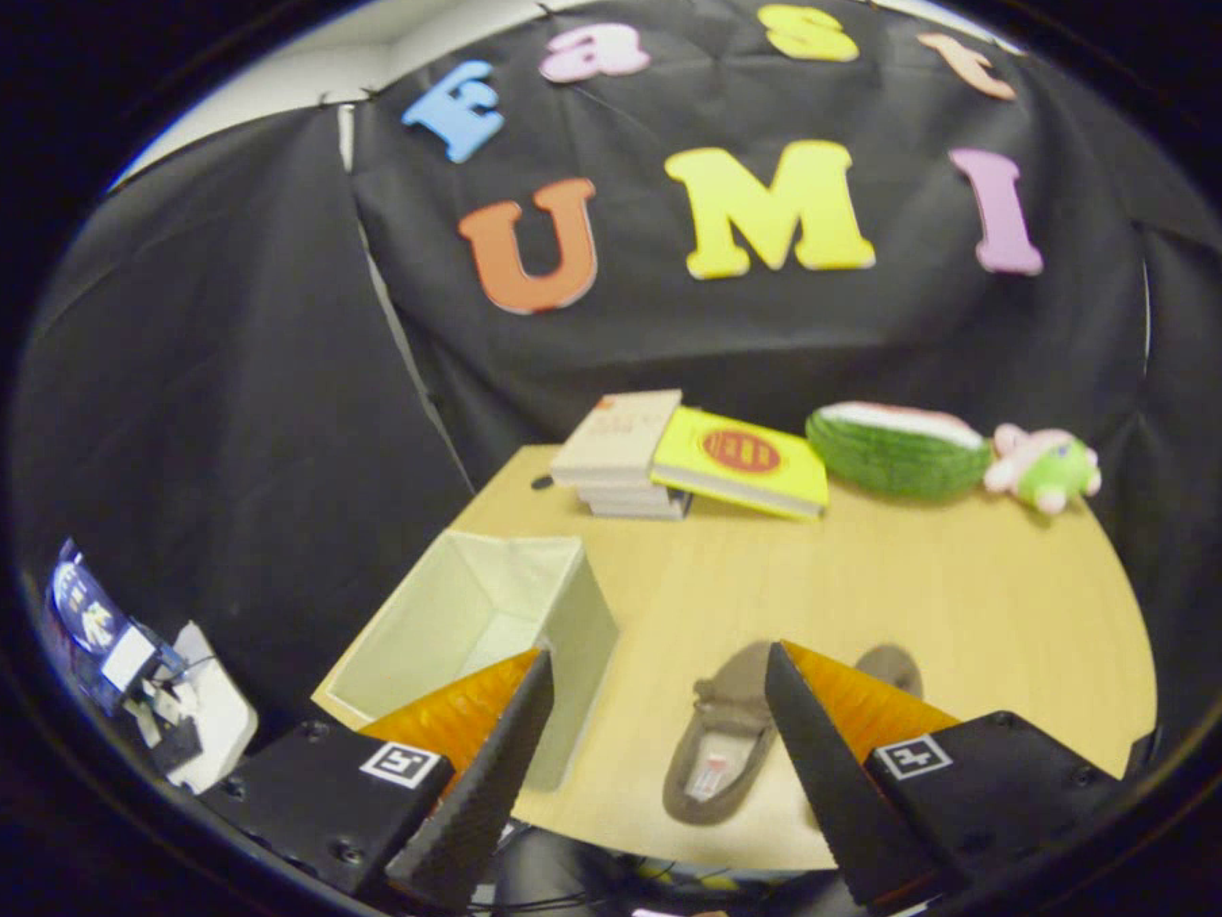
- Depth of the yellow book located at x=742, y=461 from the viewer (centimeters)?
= 63.7
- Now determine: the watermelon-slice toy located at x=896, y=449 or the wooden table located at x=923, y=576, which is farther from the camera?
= watermelon-slice toy
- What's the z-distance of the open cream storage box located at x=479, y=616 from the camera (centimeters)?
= 51.1
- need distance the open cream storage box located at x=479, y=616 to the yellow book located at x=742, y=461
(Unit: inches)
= 17.3
